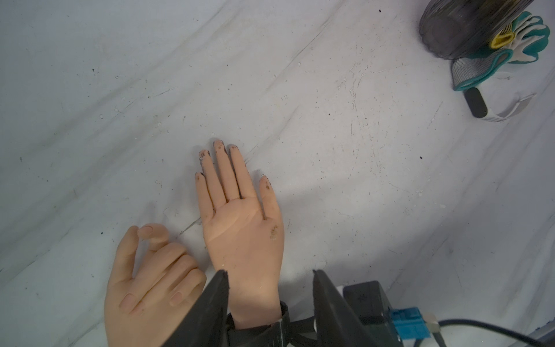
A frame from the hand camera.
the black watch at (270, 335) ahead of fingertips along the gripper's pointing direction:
3.1 centimeters
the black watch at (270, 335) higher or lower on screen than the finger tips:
lower
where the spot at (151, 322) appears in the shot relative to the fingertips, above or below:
below
